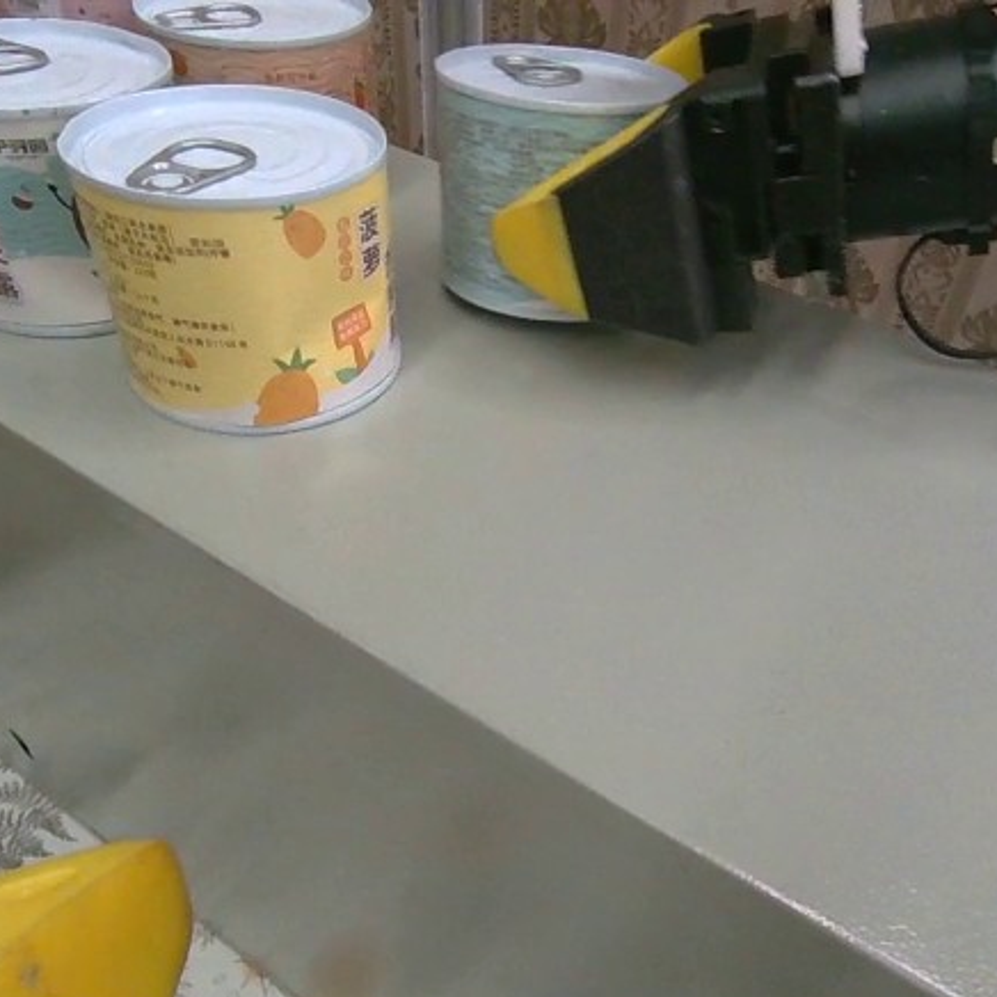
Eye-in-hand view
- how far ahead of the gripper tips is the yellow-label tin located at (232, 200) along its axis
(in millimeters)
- The yellow-label tin located at (232, 200) is 136 mm ahead.
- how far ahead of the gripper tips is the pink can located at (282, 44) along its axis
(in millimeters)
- The pink can located at (282, 44) is 244 mm ahead.
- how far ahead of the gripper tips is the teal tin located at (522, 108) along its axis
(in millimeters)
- The teal tin located at (522, 108) is 200 mm ahead.
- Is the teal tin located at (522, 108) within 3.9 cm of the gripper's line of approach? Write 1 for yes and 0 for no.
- 0
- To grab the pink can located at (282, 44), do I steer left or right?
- Going by the photo, left.
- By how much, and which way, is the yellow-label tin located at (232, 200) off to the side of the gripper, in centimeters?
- Estimate: 8.5 cm left.
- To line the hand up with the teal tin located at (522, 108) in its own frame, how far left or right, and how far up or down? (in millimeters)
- To center the teal tin located at (522, 108) on the tool axis, the gripper moves 27 mm left and 75 mm up.
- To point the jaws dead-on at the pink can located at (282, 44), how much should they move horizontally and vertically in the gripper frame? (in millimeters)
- In the gripper frame, pointing the fingers straight at the pink can located at (282, 44) calls for a shift of 105 mm left and 93 mm up.
